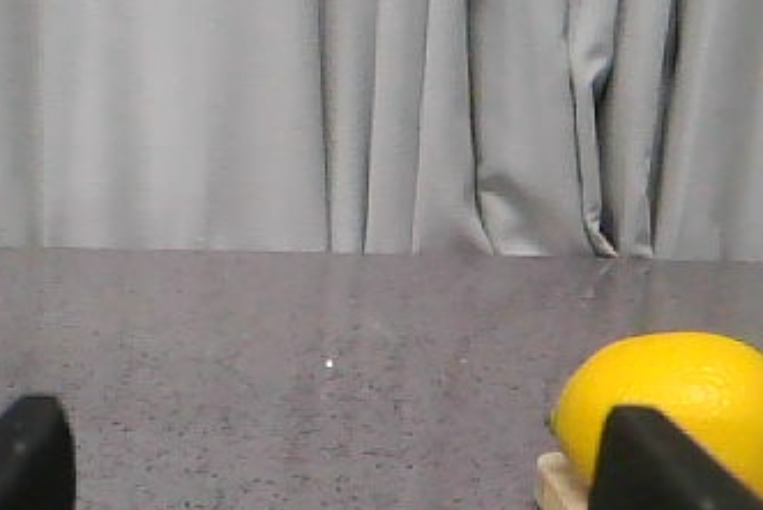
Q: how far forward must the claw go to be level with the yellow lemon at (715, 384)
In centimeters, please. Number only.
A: 24.1
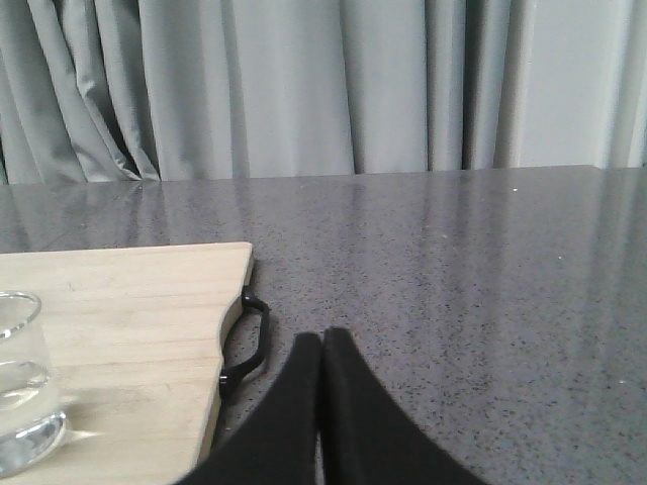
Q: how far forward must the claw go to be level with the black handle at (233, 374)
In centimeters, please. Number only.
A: 12.3
